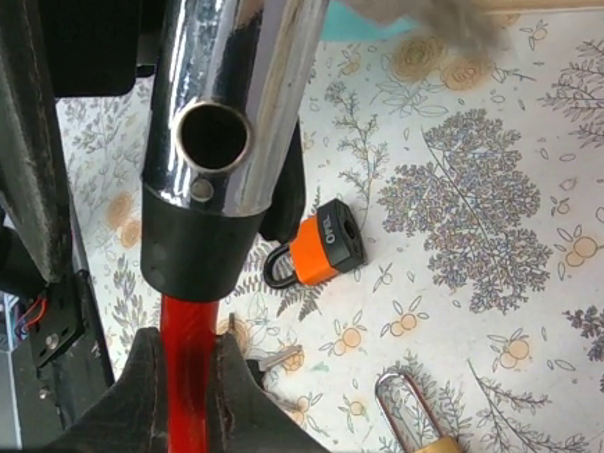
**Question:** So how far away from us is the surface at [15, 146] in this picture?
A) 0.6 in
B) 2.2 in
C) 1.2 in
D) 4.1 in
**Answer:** D

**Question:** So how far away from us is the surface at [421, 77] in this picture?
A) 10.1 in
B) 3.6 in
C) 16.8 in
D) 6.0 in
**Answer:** C

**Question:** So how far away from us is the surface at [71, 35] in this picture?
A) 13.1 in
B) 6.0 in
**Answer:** B

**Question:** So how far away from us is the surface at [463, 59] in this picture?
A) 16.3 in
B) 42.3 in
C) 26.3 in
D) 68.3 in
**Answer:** A

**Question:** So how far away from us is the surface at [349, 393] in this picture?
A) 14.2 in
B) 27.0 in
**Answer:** A

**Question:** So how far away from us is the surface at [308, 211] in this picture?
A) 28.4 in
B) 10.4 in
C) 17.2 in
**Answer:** C

